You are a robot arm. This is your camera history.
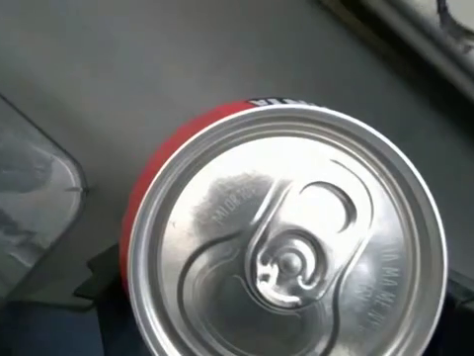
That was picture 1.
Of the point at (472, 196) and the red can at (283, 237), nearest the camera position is the red can at (283, 237).
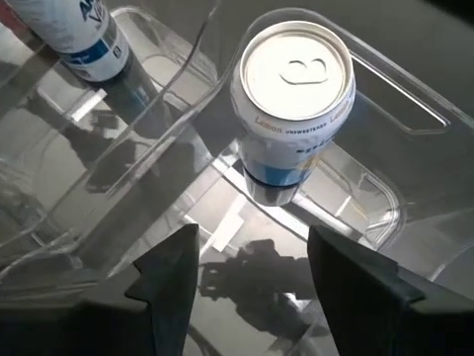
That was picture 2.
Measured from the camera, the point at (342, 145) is 28.1 cm away.
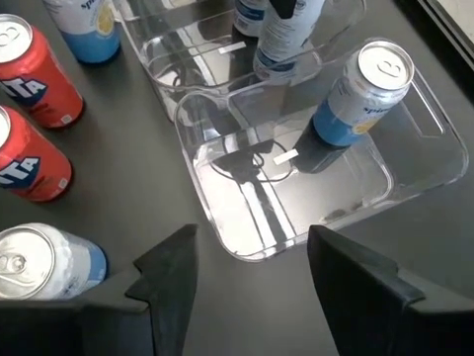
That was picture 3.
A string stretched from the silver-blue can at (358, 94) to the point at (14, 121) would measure 31.5 cm.
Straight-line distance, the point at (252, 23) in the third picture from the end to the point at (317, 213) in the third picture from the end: 17.5 cm.
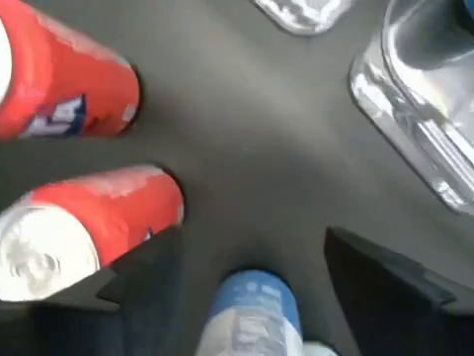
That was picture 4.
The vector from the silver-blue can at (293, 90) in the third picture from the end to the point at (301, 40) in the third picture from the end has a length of 2.8 cm.
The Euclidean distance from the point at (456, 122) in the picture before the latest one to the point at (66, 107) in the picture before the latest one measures 51.0 cm.
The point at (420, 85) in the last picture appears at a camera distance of 22.2 cm.
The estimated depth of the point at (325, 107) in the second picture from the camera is 15.7 cm.
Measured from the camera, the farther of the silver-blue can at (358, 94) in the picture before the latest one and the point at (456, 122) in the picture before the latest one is the point at (456, 122) in the picture before the latest one.
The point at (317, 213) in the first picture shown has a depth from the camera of 6.5 cm.
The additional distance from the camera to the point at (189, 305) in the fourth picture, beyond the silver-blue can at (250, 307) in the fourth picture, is 6.9 cm.
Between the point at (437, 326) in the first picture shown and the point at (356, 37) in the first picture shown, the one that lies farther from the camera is the point at (356, 37) in the first picture shown.
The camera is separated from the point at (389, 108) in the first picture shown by 21.1 cm.
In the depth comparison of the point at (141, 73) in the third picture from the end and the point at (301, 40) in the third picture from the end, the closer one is the point at (301, 40) in the third picture from the end.
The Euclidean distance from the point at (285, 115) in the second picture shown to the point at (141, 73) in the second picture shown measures 20.6 cm.
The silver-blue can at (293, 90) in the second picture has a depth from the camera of 15.8 cm.
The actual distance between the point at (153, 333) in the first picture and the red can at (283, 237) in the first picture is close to 3.1 cm.
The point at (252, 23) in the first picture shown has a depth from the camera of 20.4 cm.
